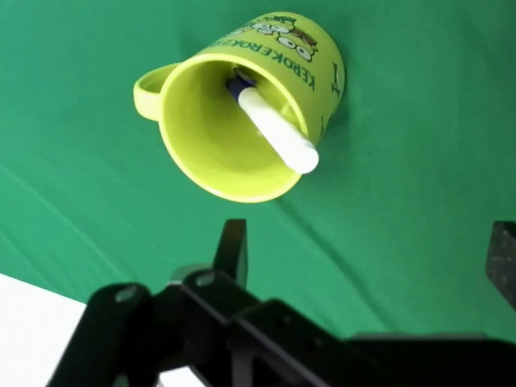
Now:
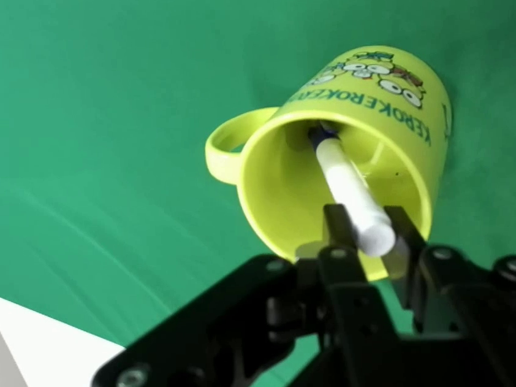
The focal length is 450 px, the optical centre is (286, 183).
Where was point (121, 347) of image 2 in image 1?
[55, 295]
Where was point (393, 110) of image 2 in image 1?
[284, 59]
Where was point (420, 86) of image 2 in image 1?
[313, 45]
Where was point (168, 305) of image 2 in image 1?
[101, 249]
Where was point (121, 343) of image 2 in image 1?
[57, 290]
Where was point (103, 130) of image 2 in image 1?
[42, 78]
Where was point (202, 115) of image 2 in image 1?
[136, 67]
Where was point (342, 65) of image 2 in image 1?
[252, 24]
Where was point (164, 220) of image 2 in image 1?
[100, 167]
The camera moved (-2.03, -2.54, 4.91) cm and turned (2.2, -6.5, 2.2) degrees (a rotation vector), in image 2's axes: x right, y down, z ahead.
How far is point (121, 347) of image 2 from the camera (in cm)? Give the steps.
Match in image 1: (55, 295)
Lens distortion: small
Without the rotation = (55, 295) rotated by (-2.2, 6.5, -2.2) degrees = (119, 315)
Shift in y = 315 - 347 = -32 px
Pixels from centre = 315 - 183 = 132 px
Depth = (focal length · move down - pixels from centre · move ahead) / shift = (450 · (-2.54) - 132 · 4.91) / (-32) = (-1143 - 648.12) / (-32) = -1791.12 / (-32) = 56.0 cm
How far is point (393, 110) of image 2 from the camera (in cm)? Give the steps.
Match in image 1: (284, 59)
Lens distortion: small
Without the rotation = (284, 59) rotated by (-2.2, 6.5, -2.2) degrees = (331, 76)
Shift in x = 331 - 393 = -62 px
Pixels from centre = 331 - 286 = 45 px
Depth = (focal length · move right - pixels from centre · move ahead) / shift = (450 · (-2.03) - 45 · 4.91) / (-62) = (-913.5 - 220.95) / (-62) = -1134.45 / (-62) = 18.3 cm
